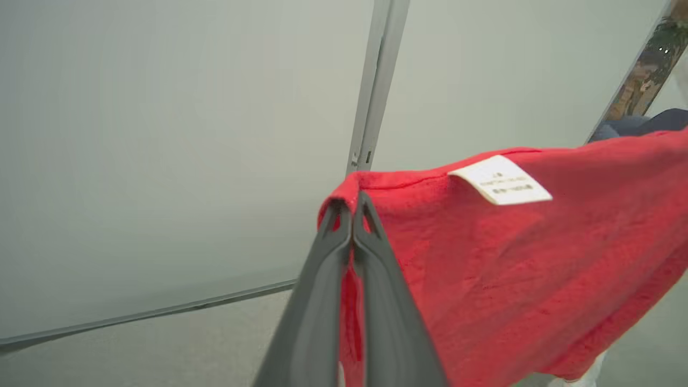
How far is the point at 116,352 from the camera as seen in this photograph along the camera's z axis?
1.107 ft

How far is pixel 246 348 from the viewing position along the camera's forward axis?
14.49 inches

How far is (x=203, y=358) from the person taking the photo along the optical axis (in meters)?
0.347

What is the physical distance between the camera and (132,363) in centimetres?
32.9

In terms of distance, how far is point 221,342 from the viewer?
1.217ft

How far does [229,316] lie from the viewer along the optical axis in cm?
40.6

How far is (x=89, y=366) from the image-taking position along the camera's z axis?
317mm

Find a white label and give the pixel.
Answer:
(499, 180)

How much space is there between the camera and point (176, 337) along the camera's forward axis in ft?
1.203
